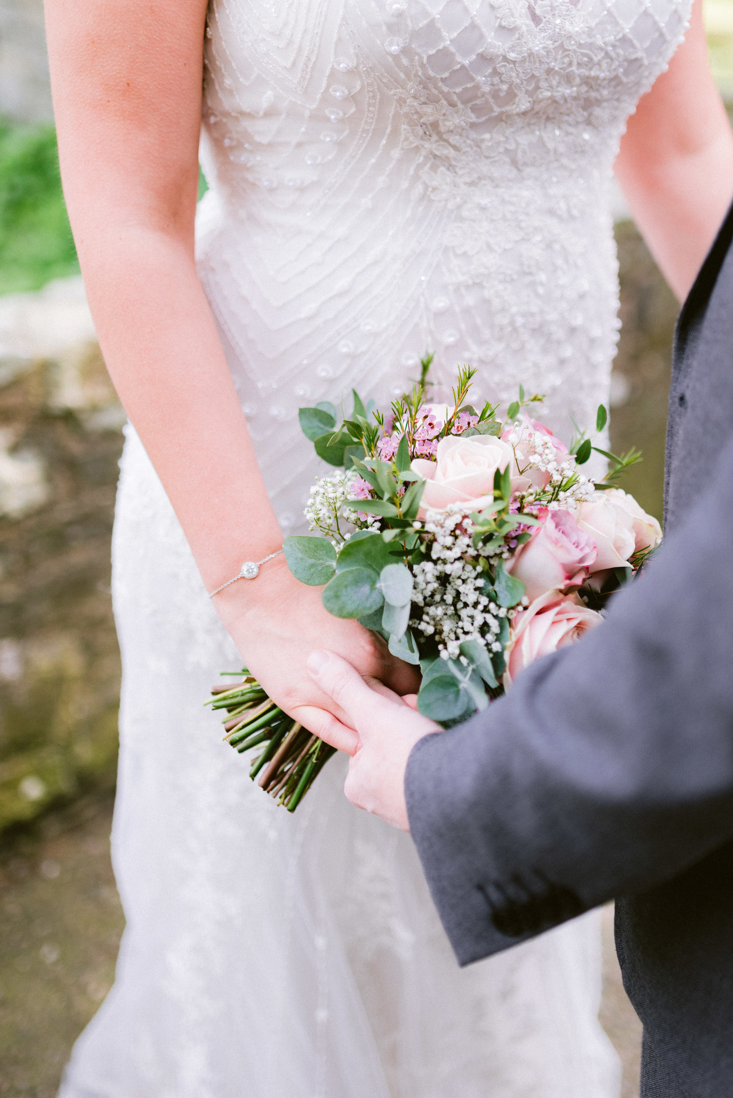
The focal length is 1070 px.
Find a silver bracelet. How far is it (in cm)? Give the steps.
Pixel: (247, 571)
Edges: (208, 596), (281, 549)
Apparent span = √((281 - 208)² + (596 - 549)²) = 87 px
True span ≈ 6.3 cm
Depth = focal length · true span / apparent span = 1070 · 6.3 / 87 = 77.5 cm
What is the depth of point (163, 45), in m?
0.749
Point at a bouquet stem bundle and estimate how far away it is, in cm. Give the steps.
Pixel: (276, 738)
Edges: (223, 672), (308, 788)
Apparent span = √((308 - 223)² + (788 - 672)²) = 144 px
True span ≈ 10.8 cm
Depth = focal length · true span / apparent span = 1070 · 10.8 / 144 = 80.2 cm
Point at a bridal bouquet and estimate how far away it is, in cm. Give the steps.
Pixel: (447, 556)
Edges: (226, 737), (605, 424)
Apparent span = √((605 - 226)² + (737 - 424)²) = 492 px
True span ≈ 31.5 cm
Depth = focal length · true span / apparent span = 1070 · 31.5 / 492 = 68.5 cm
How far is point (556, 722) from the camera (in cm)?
55.0
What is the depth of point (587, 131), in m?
0.866
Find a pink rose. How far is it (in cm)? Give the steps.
Pixel: (462, 471)
Edges: (422, 494), (509, 446)
Apparent span = √((509 - 422)² + (494 - 446)²) = 99 px
True span ≈ 6.2 cm
Depth = focal length · true span / apparent span = 1070 · 6.2 / 99 = 67.0 cm
